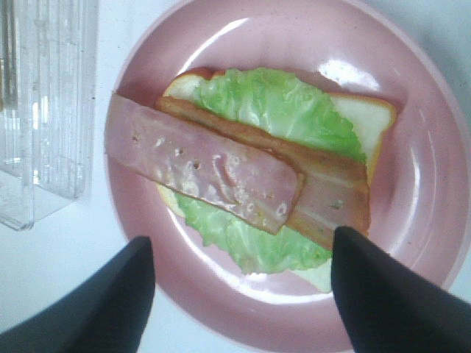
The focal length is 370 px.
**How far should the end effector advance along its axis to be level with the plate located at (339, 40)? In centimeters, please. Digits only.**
9.6

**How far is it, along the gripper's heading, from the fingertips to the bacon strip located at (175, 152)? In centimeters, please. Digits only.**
10.0

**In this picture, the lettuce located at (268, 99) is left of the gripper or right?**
right

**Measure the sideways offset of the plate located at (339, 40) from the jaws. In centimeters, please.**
right 5.5

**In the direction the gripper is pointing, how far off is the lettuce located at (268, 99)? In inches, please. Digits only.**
3.4

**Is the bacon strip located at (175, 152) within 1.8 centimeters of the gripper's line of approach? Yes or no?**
no

